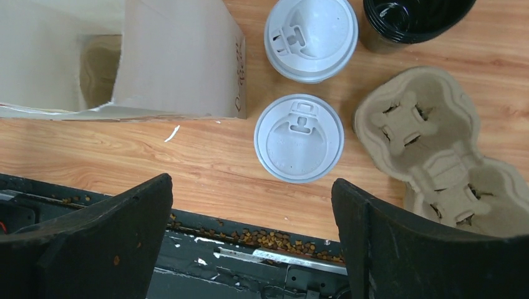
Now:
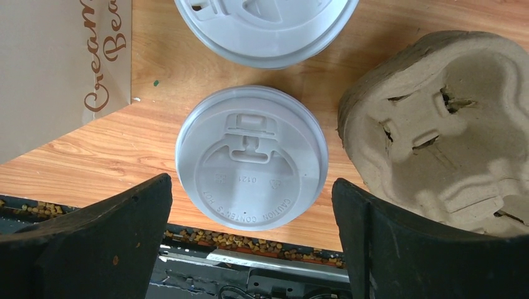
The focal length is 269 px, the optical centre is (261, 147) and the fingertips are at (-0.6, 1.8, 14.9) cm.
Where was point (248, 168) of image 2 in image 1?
[298, 136]
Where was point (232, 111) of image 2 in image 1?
[295, 100]
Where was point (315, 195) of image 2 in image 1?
[334, 159]
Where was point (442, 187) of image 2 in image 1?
[424, 160]
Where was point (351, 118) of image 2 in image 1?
[358, 113]
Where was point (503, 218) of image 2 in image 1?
[482, 198]
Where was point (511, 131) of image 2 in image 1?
[459, 122]
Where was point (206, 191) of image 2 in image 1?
[270, 149]
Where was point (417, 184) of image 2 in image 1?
[408, 164]
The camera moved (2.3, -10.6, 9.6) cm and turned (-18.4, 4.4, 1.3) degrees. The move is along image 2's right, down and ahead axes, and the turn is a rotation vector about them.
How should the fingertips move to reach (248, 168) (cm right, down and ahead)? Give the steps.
In image 1: (298, 136)
Lens distortion: small
With the camera's turn undone = (298, 136) rotated by (18.4, -4.4, -1.3) degrees = (277, 45)
Shift in y = 45 - 168 = -123 px
Pixels from centre = 45 - 147 = -102 px
Depth = (focal length * move down - pixels from centre * move ahead) / shift = (269 * (-10.6) - (-102) * 9.6) / (-123) = (-2851.4 - (-979.2)) / (-123) = -1872.2 / (-123) = 15.2 cm
Right of the camera = (x - centre x) * depth / focal length = (248 - 261) * 15.2 / 269 = -0.7 cm
Down from the camera = (y - centre y) * depth / focal length = (168 - 147) * 15.2 / 269 = 1.2 cm
From the fingertips = (right, down, depth) - fingertips = (-0.7, 1.2, 15.2) - (-0.6, 1.8, 14.9) = (-0.1, -0.6, 0.3) cm
Between the fingers? maybe
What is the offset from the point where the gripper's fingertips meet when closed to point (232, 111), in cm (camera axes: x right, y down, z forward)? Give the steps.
In image 1: (295, 100)
Lens distortion: small
With the camera's turn undone = (295, 100) rotated by (18.4, -4.4, -1.3) degrees = (275, 2)
Shift in y = 2 - 111 = -109 px
Pixels from centre = 2 - 147 = -145 px
Depth = (focal length * move down - pixels from centre * move ahead) / shift = (269 * (-10.6) - (-145) * 9.6) / (-109) = (-2851.4 - (-1392)) / (-109) = -1459.4 / (-109) = 13.4 cm
Right of the camera = (x - centre x) * depth / focal length = (232 - 261) * 13.4 / 269 = -1.4 cm
Down from the camera = (y - centre y) * depth / focal length = (111 - 147) * 13.4 / 269 = -1.8 cm
From the fingertips = (right, down, depth) - fingertips = (-1.4, -1.8, 13.4) - (-0.6, 1.8, 14.9) = (-0.8, -3.6, -1.5) cm
Between the fingers? no
